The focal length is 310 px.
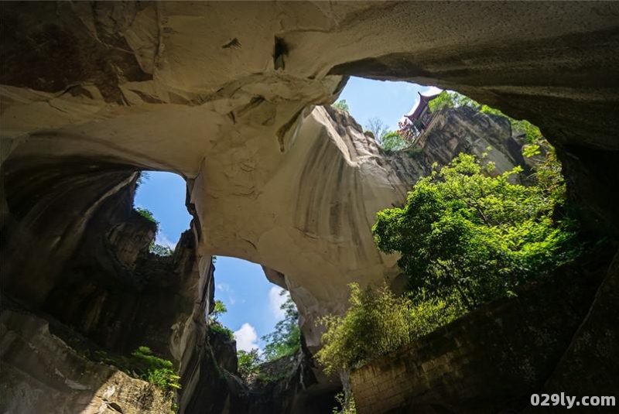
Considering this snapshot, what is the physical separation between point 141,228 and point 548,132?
56.9ft

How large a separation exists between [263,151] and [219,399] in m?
12.2

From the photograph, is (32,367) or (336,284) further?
(336,284)

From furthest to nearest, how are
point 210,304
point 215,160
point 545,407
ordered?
point 210,304
point 215,160
point 545,407

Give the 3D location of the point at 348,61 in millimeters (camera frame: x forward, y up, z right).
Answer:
(4391, 2030, 545)

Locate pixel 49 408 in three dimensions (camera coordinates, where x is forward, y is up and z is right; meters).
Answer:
(6.25, -4.01, -5.17)

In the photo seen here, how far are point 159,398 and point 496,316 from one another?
26.2ft

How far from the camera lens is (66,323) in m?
10.8

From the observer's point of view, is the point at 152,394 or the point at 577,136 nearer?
the point at 577,136

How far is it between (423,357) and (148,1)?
6.67 metres

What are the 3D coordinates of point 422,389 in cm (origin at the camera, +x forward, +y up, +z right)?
(541, -314, 195)

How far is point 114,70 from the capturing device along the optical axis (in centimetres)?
413

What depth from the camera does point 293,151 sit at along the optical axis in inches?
428

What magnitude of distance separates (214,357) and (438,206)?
1434 cm

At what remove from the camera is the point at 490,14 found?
2.97 meters

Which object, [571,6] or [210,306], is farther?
[210,306]

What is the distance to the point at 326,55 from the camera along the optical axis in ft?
14.3

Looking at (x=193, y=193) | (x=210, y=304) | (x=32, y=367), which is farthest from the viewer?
(x=210, y=304)

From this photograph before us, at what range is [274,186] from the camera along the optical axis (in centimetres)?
1104

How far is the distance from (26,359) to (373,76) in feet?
28.3

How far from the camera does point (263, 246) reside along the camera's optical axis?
40.9 ft

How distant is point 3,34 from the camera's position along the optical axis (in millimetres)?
3367

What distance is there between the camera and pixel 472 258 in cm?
655
